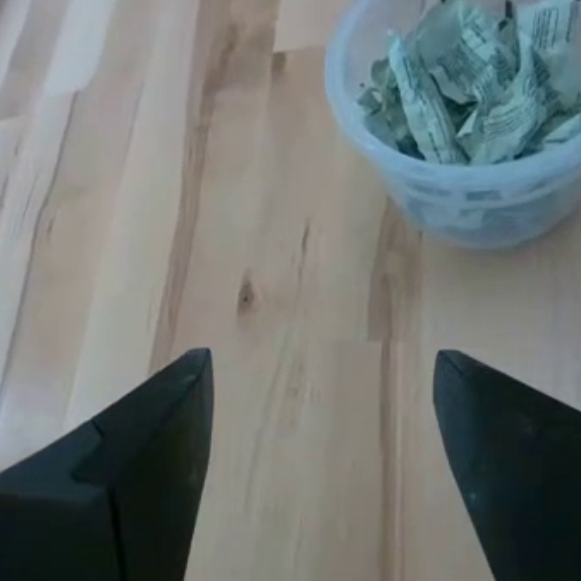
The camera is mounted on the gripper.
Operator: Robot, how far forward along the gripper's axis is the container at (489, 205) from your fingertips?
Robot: The gripper's remaining advance to be level with the container is 8.3cm.
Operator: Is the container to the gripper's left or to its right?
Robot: To reach the container, the hand has to go right.
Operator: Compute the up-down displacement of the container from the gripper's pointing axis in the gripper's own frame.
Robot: In the wrist view, the vertical jog that puts the tool tip in line with the container is 1.6cm up.
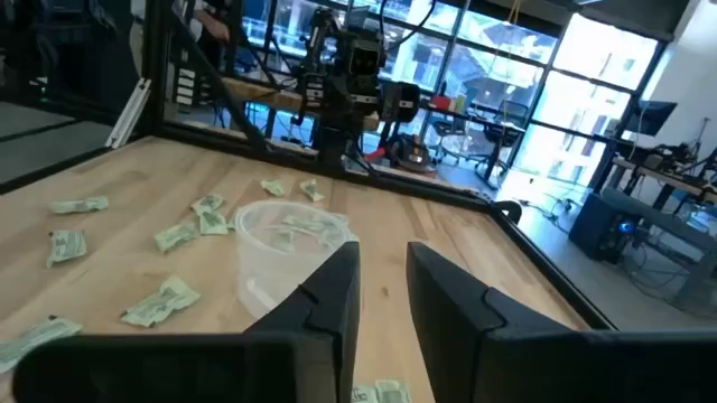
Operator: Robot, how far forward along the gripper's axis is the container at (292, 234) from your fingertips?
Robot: The gripper's remaining advance to be level with the container is 24.6cm.
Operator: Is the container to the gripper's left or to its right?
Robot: To reach the container, the hand has to go left.
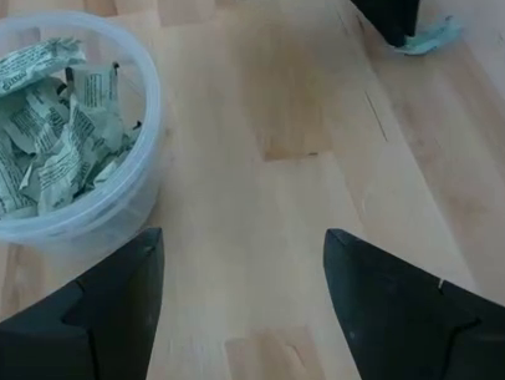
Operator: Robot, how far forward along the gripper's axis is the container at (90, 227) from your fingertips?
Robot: The gripper's remaining advance to be level with the container is 4.4cm.
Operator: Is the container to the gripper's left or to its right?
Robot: To reach the container, the hand has to go left.
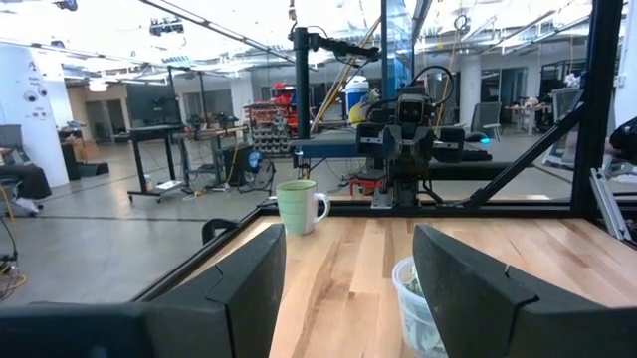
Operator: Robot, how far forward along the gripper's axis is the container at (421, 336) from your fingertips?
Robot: The gripper's remaining advance to be level with the container at (421, 336) is 14.5cm.
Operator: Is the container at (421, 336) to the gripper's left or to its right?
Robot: To reach the container at (421, 336), the hand has to go right.
